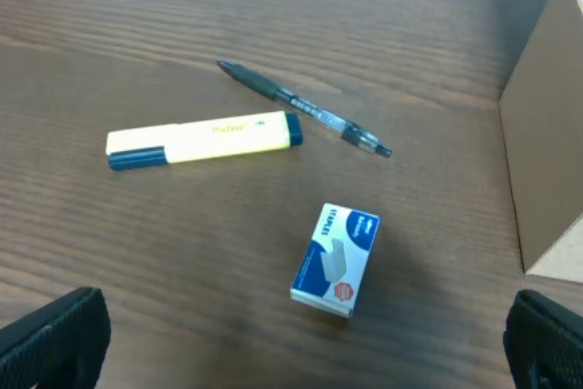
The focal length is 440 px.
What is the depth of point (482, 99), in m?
0.310
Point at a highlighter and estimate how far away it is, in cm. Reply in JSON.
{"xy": [171, 143], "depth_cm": 25.9}
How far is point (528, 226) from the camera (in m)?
0.230
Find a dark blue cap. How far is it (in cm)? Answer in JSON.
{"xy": [142, 158], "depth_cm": 25.6}
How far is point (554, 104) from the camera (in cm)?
21.9
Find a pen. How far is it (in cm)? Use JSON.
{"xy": [356, 137], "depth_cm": 27.7}
